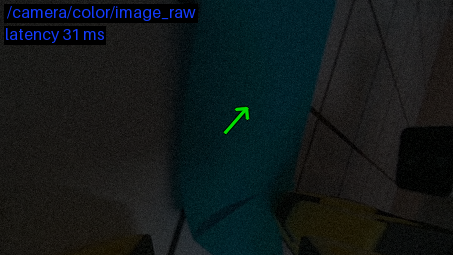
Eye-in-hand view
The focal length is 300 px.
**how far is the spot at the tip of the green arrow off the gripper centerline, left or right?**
0.008 m right

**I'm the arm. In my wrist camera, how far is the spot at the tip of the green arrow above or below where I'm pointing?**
0.029 m up

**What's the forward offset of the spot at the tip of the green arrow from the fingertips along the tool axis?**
approximately 0.047 m

